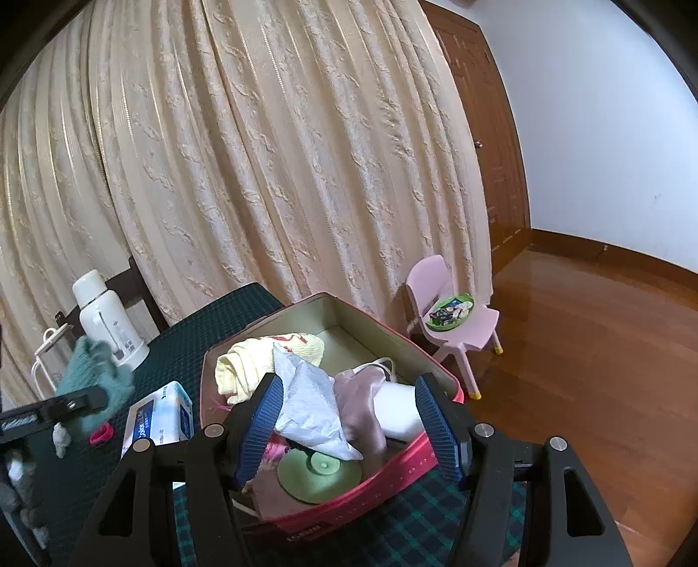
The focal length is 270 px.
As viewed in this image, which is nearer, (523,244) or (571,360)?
(571,360)

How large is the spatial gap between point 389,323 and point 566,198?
180.2 centimetres

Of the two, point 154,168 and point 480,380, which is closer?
point 154,168

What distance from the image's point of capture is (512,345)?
1.168 m

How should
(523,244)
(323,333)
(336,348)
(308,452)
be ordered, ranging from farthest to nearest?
(523,244)
(323,333)
(336,348)
(308,452)

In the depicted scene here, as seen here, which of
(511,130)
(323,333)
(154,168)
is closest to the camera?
(323,333)

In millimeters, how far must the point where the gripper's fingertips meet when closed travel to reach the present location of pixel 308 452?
84

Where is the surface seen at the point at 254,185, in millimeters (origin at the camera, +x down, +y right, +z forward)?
(-346, -274, 674)

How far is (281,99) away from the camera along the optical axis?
0.605 metres

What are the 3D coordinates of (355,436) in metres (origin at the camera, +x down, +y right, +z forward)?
(0.089, 0.003, 0.172)

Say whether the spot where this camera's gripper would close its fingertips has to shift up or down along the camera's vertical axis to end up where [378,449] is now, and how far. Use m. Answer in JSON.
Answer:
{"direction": "down", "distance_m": 0.061}

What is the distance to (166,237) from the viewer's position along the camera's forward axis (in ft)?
2.130

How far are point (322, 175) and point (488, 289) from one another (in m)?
1.101

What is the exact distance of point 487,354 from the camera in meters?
1.177

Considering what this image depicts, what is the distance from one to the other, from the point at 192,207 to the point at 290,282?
0.388 metres

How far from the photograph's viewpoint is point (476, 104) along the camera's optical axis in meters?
1.222

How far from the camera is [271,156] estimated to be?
68.4 centimetres

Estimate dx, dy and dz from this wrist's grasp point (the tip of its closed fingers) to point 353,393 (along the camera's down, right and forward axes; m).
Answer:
(0.029, 0.001, 0.069)

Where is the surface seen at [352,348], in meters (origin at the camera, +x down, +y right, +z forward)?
(0.049, 0.002, 0.319)

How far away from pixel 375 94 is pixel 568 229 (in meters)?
1.850

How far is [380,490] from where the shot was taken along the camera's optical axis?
0.133 metres

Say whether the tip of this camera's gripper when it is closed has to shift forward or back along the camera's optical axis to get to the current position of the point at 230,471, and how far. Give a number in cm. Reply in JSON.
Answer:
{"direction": "back", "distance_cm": 6.9}

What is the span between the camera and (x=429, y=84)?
0.856m

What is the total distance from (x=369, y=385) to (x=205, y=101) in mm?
881

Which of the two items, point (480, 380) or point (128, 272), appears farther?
point (480, 380)

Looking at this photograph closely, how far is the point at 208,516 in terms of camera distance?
40 millimetres

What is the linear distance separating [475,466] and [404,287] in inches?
41.91
